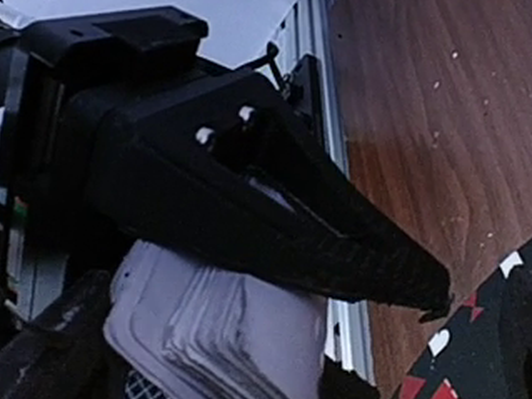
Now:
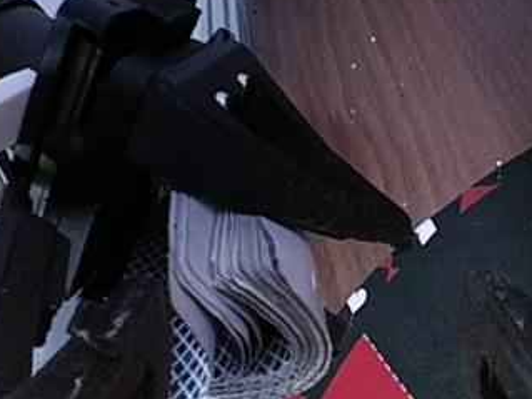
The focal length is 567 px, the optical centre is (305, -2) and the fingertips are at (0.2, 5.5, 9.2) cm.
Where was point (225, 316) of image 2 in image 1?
[174, 390]
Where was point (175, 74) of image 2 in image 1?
[141, 108]
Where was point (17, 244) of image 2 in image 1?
out of view
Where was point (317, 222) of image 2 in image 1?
[318, 283]
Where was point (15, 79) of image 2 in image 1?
out of view
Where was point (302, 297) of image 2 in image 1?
[271, 377]
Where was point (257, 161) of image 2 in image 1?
[238, 213]
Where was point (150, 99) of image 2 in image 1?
[104, 137]
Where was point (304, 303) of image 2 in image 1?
[272, 382]
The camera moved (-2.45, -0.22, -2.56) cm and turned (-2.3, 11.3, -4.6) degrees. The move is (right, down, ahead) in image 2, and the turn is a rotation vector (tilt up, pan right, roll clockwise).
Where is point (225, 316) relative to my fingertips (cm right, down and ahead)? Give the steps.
Match in image 1: (174, 390)
Lens distortion: too large to triangulate
Depth: about 10.3 cm
Right of the camera: about -1.6 cm
Down from the camera: about 6.5 cm
From the fingertips = (right, down, depth) - fingertips = (-1.6, 6.5, 10.3) - (0.2, 5.5, 9.2) = (-1.8, 1.0, 1.1) cm
Would closing now pinch that exact spot? maybe
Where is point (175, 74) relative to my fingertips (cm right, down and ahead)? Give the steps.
Match in image 1: (141, 108)
Lens distortion: small
Without the rotation = (141, 108) rotated by (2.3, -11.3, 4.6) degrees = (4, 73)
Parallax in x = 4 - 175 = -171 px
Pixels from centre = 4 - 305 = -301 px
Depth = (focal length * move right - pixels from centre * move ahead) / parallax = (567 * (-2.45) - (-301) * (-2.56)) / (-171) = (-1389.15 - 770.56) / (-171) = -2159.71 / (-171) = 12.6 cm
Right of the camera = (x - centre x) * depth / focal length = (175 - 305) * 12.6 / 567 = -2.9 cm
Down from the camera = (y - centre y) * depth / focal length = (74 - (-2)) * 12.6 / 567 = 1.7 cm
From the fingertips = (right, down, depth) - fingertips = (-2.9, 1.7, 12.6) - (0.2, 5.5, 9.2) = (-3.1, -3.8, 3.4) cm
Would closing now pinch that exact spot? no
